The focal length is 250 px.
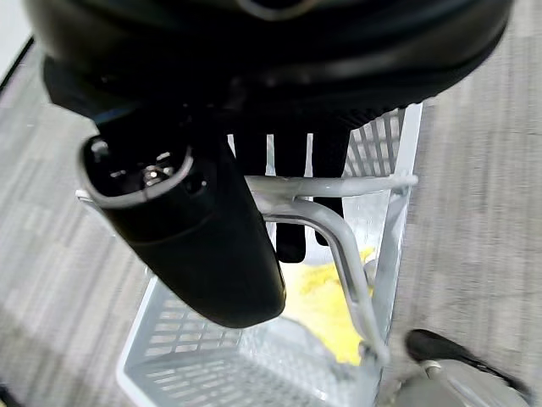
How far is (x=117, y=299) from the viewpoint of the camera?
83.9 cm

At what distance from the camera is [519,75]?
608 mm

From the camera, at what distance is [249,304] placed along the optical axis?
0.277ft

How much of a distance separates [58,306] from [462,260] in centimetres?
126.5

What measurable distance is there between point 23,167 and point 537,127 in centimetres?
208.7

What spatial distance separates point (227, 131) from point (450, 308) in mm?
622

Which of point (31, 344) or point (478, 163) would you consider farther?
point (31, 344)

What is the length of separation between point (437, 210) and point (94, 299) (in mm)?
1071

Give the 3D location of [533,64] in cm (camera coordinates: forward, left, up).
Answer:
(60.3, -63.5, 35.3)

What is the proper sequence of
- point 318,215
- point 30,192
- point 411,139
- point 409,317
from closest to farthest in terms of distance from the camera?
point 318,215 → point 411,139 → point 409,317 → point 30,192

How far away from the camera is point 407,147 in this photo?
256mm

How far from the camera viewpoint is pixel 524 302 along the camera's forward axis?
47.9 cm

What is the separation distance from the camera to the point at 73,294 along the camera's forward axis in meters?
0.919

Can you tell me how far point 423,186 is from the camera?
0.609 metres

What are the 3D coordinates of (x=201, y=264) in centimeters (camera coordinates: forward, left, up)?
(6.8, 1.8, -1.4)

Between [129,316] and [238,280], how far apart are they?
2.940 ft

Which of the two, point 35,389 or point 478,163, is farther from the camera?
point 35,389

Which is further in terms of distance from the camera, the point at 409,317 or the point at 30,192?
the point at 30,192

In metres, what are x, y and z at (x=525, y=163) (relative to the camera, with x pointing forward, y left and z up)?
(0.550, -0.552, 0.103)

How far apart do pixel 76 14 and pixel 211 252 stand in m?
0.053

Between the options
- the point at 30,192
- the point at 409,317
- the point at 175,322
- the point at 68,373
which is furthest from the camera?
the point at 30,192

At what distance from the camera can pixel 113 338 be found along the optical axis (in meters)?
0.797

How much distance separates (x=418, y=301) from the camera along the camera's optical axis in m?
0.538
